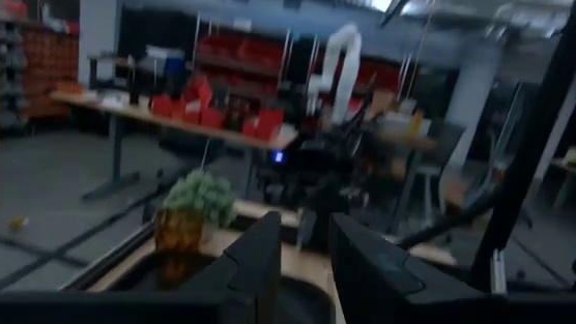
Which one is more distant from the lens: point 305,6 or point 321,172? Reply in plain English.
That's point 305,6.
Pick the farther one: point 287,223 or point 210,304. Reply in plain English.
Point 287,223 is the farther one.
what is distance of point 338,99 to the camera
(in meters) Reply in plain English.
It's 2.35m away.
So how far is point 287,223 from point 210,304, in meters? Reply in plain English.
Close to 0.86m.
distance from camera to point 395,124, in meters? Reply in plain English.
Around 2.37m.
